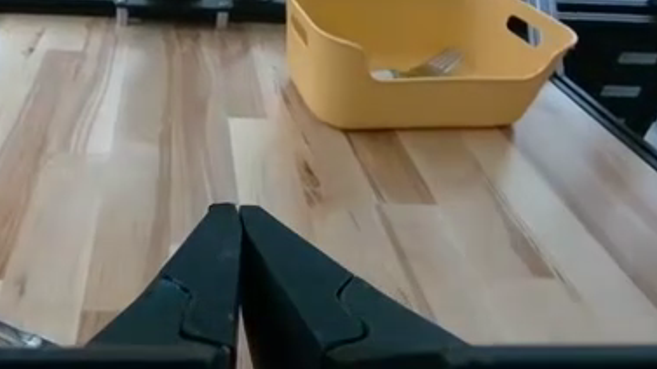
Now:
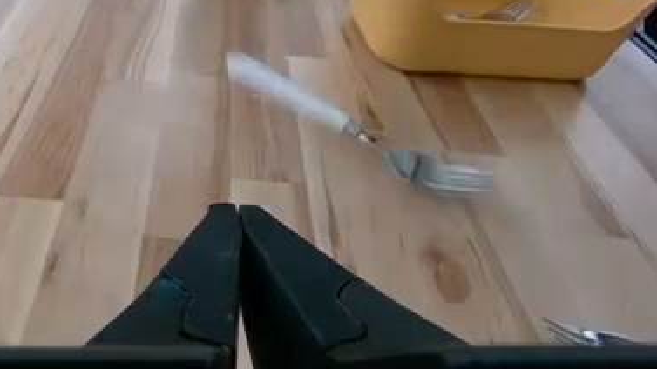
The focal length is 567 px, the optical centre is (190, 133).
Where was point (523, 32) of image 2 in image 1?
[446, 84]
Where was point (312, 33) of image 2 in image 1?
[253, 94]
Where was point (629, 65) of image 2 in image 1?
[553, 107]
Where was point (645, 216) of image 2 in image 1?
[570, 255]
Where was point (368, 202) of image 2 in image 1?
hidden
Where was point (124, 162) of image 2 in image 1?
[65, 236]
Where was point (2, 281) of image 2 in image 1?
out of view
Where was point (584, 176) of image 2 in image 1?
[512, 219]
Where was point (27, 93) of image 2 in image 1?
out of view
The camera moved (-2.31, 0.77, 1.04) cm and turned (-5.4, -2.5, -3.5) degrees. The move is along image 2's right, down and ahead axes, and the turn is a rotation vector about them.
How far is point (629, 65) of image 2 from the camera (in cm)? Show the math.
Match in image 1: (553, 107)
Lens distortion: too large to triangulate
Estimated depth ≈ 46.4 cm
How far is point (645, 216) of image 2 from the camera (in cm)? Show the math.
Match in image 1: (570, 255)
Lens distortion: too large to triangulate
Estimated depth ≈ 32.1 cm
